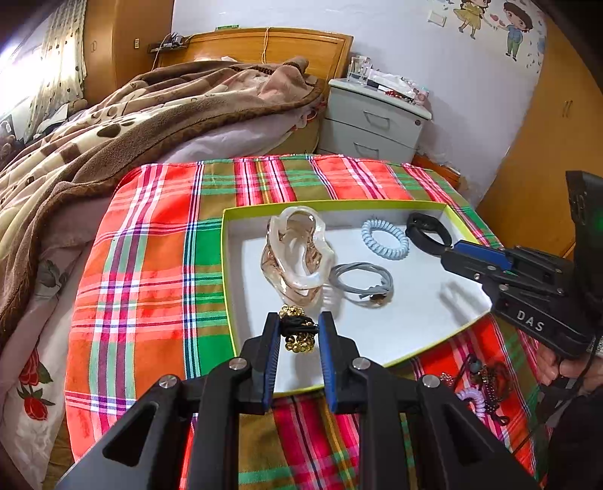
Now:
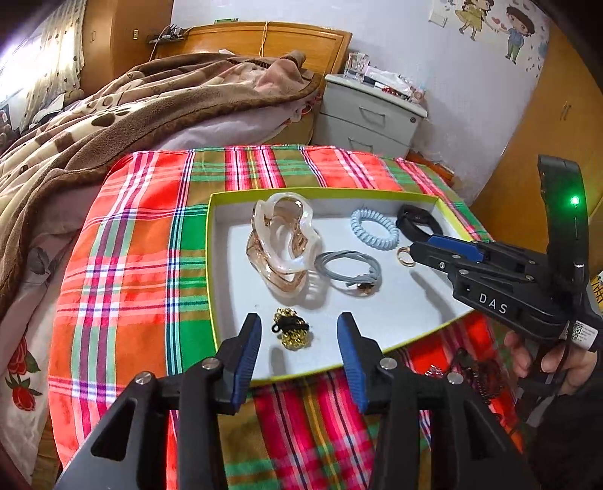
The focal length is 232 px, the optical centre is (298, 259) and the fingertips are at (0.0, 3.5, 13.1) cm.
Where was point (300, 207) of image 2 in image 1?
[313, 221]
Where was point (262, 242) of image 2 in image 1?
[277, 258]
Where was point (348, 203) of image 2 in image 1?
[358, 214]
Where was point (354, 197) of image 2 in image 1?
[365, 208]
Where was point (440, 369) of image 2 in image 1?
[450, 375]
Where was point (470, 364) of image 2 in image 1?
[479, 369]
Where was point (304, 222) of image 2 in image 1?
[317, 237]
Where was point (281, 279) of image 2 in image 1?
[296, 294]
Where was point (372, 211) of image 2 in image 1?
[382, 221]
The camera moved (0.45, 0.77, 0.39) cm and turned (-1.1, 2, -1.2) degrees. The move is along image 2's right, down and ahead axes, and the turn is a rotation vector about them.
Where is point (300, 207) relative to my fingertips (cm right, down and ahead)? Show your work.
Same point in image 1: (313, 221)
Lens distortion: small
Corrected for the turn = (313, 221) rotated by (1.1, -2, 1.2) degrees = (306, 217)
Parallax in y = 217 - 207 = 10 px
Pixels from centre = 217 - 259 = -42 px
Depth = (focal length × move down - pixels from centre × move ahead) / parallax = (232 × 0.77 - (-42) × 0.39) / 10 = (178.64 - (-16.38)) / 10 = 195.02 / 10 = 19.5 cm
Right of the camera = (x - centre x) × depth / focal length = (300 - 298) × 19.5 / 232 = 0.2 cm
Down from the camera = (y - centre y) × depth / focal length = (207 - 259) × 19.5 / 232 = -4.4 cm
From the fingertips = (right, down, depth) - fingertips = (0.2, -4.4, 19.5) - (0.0, 3.5, 13.1) = (0.2, -7.9, 6.4) cm
Between the fingers? no
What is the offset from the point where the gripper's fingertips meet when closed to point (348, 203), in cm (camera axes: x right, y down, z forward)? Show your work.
Same point in image 1: (358, 214)
Lens distortion: small
Corrected for the turn = (358, 214) rotated by (1.1, -2, 1.2) degrees = (351, 211)
Parallax in y = 211 - 203 = 8 px, too small to triangulate
Depth by eye ≈ 23.4 cm
Right of the camera ≈ 5.2 cm
Down from the camera ≈ -5.9 cm
From the fingertips = (right, down, depth) - fingertips = (5.2, -5.9, 23.4) - (0.0, 3.5, 13.1) = (5.2, -9.4, 10.3) cm
Between the fingers? no
